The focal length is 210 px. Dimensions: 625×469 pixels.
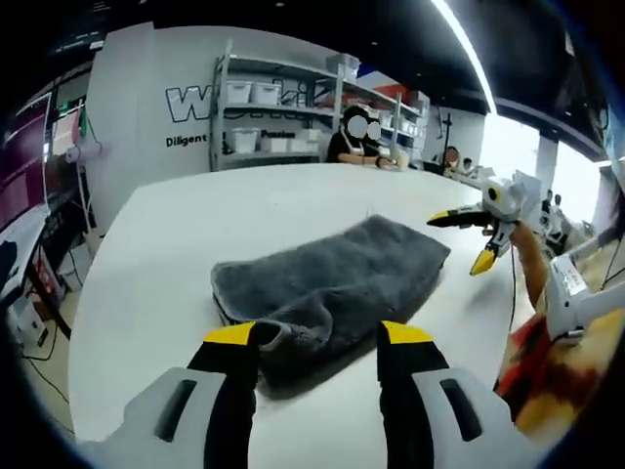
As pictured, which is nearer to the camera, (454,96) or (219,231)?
(219,231)

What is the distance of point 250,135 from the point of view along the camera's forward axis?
6.784 ft

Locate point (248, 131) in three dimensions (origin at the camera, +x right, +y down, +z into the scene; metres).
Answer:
(-0.760, -1.155, 2.032)

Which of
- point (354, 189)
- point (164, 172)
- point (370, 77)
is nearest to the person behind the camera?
point (354, 189)

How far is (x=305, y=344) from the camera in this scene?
13.2cm

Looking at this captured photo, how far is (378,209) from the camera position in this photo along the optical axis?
57.7 centimetres

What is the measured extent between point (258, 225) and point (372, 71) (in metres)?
4.579

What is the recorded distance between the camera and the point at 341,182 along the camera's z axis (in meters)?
0.831

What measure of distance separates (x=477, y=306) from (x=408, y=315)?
0.136 m

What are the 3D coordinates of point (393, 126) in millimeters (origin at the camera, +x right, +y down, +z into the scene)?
(1459, -2051, 3366)

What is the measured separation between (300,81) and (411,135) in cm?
258.5

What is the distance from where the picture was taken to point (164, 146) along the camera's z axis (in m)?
1.804

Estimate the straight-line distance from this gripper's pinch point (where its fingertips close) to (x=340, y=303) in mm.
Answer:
69

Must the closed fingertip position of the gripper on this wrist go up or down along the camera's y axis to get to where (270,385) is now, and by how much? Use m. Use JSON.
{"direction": "down", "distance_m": 0.086}

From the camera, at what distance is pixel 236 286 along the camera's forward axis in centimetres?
21.3

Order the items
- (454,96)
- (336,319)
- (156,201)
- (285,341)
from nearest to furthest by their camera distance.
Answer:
(285,341), (336,319), (156,201), (454,96)

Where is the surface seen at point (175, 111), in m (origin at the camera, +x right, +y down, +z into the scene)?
(-1.672, -1.453, 1.704)

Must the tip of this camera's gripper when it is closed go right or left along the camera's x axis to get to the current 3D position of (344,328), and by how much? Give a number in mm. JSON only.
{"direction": "right", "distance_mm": 28}

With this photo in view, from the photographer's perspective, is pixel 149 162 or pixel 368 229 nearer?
pixel 368 229

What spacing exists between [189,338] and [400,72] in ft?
17.654

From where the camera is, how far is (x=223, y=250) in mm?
332

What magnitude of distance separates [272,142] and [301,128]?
37.13 inches

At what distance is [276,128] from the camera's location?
267.4 cm

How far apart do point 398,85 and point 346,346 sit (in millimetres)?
5530

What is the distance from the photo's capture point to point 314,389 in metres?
0.148

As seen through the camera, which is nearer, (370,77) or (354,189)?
(354,189)

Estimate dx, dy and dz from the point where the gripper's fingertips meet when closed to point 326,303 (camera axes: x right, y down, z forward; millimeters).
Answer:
(12, 13, 60)
